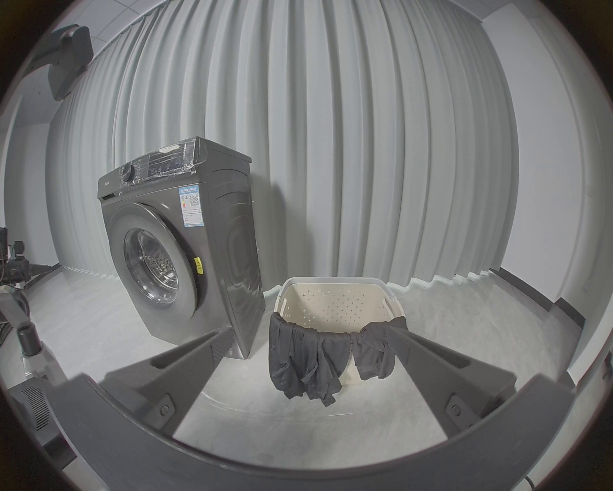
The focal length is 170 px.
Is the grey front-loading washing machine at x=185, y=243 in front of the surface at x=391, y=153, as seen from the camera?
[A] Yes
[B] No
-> A
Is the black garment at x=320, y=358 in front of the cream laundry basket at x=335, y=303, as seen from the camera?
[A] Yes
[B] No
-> A
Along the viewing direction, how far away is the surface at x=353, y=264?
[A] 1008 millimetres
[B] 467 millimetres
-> A
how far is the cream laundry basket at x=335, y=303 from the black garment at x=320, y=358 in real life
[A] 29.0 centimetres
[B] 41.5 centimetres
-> A
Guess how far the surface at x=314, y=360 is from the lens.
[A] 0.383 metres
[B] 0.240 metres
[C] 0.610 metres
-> A
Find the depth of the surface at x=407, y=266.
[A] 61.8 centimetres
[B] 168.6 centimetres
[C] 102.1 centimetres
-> C
